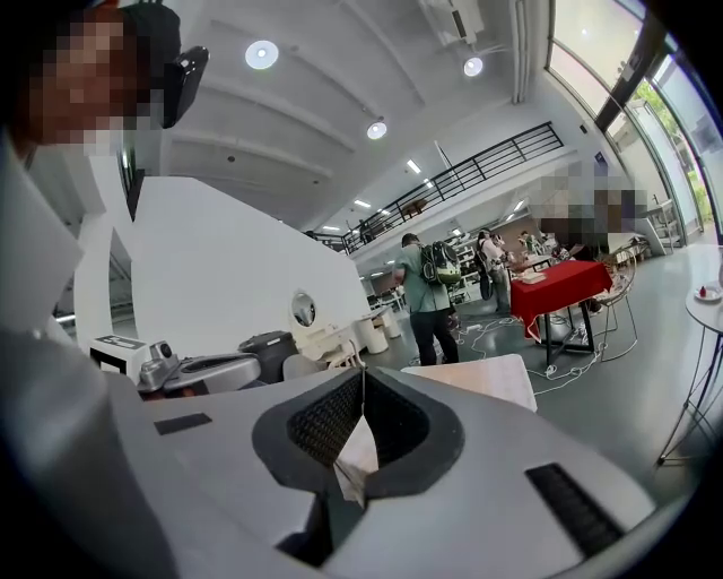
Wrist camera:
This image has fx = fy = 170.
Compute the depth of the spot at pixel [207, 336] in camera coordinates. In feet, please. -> 5.0
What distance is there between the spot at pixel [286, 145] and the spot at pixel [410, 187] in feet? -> 15.6
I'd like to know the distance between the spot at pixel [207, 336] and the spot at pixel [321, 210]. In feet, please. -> 21.1
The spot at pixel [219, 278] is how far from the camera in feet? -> 6.0
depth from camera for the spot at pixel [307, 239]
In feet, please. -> 10.3
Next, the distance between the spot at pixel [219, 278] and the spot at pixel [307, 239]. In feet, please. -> 5.7
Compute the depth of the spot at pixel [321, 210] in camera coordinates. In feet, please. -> 22.2
